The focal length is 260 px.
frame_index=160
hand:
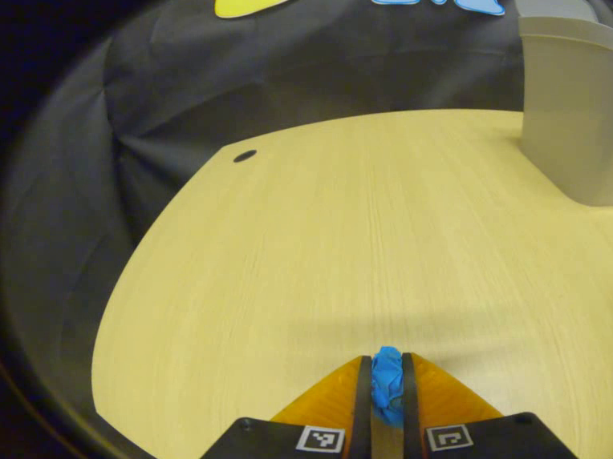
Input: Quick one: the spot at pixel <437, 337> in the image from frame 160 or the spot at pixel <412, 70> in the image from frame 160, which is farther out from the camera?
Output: The spot at pixel <412, 70> in the image from frame 160
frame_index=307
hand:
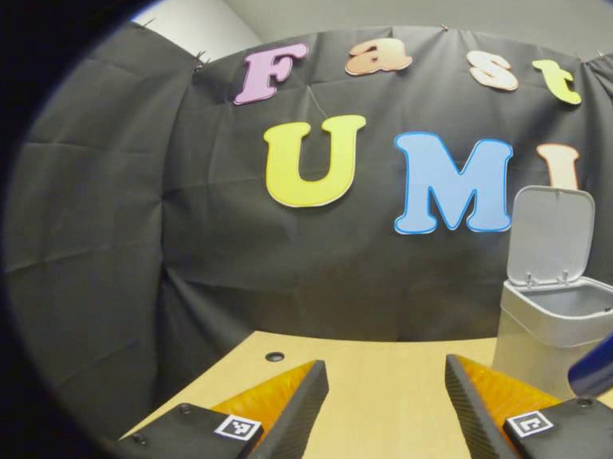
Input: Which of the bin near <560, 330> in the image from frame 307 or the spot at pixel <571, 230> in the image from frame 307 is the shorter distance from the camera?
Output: The bin near <560, 330> in the image from frame 307
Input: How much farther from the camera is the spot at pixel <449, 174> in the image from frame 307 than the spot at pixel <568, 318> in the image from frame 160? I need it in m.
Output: 0.572 metres
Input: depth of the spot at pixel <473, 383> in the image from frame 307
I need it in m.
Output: 0.081 metres
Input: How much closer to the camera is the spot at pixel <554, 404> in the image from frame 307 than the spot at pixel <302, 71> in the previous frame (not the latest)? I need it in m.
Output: 0.462 metres
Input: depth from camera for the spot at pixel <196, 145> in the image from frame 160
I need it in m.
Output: 0.676 metres
